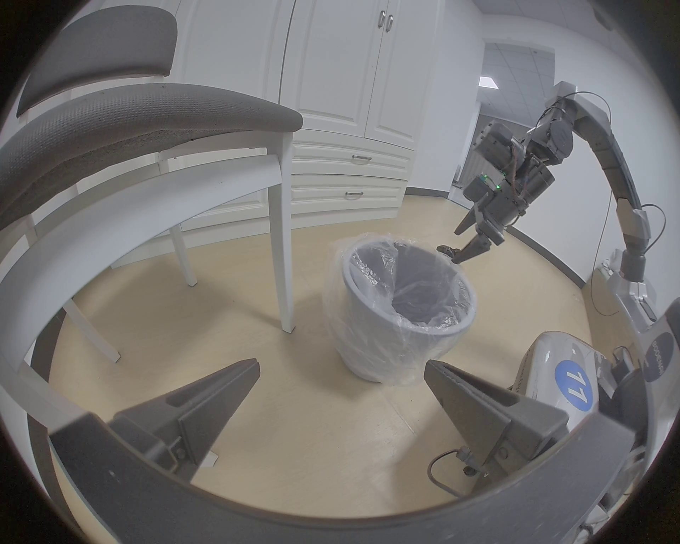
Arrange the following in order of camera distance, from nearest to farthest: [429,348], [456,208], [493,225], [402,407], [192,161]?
[429,348], [493,225], [402,407], [192,161], [456,208]

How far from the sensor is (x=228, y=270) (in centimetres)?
58.1

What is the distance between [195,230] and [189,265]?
0.806ft

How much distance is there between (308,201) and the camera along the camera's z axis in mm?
807

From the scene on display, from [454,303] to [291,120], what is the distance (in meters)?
0.365

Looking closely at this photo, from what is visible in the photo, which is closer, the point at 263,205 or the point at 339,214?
the point at 263,205

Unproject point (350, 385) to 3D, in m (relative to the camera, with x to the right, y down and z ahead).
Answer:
(0.023, 0.242, 0.356)

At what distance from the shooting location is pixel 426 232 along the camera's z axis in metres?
1.089

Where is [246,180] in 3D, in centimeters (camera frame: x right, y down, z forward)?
(-9.6, -9.6, 16.6)

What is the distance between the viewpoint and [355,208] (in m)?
0.965

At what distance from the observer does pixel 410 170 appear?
0.980m

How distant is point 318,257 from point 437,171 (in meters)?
2.082

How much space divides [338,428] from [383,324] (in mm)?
246

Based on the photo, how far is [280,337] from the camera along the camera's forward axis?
1.389ft

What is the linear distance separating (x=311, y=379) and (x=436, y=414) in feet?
0.951

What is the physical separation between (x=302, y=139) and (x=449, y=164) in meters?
2.197

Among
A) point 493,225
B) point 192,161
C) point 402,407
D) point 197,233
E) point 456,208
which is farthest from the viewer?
point 456,208

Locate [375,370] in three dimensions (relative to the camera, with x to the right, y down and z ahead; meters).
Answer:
(0.059, 0.157, 0.271)

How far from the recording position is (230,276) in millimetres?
561

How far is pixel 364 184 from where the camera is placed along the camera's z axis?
89.5 centimetres

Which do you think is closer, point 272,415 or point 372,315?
point 372,315

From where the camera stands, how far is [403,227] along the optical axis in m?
1.077

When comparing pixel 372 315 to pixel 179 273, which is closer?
pixel 372 315
